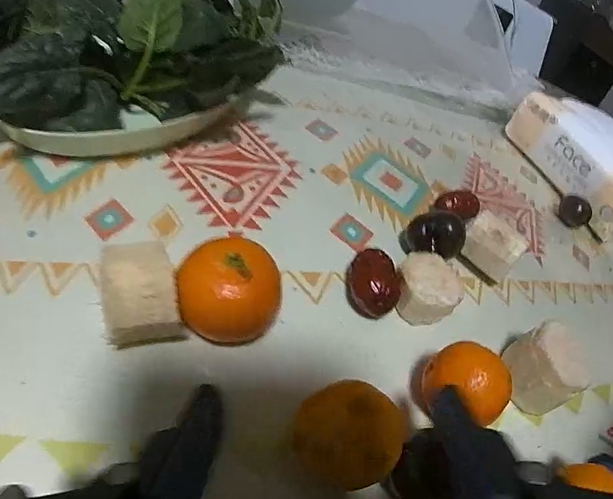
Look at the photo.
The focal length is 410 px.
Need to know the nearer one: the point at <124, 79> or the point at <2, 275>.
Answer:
the point at <2, 275>
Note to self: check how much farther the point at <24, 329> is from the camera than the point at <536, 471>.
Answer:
55 mm
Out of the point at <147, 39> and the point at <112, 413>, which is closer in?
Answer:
the point at <112, 413>
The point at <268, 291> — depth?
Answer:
134 mm
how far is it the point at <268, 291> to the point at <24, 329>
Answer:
95 mm
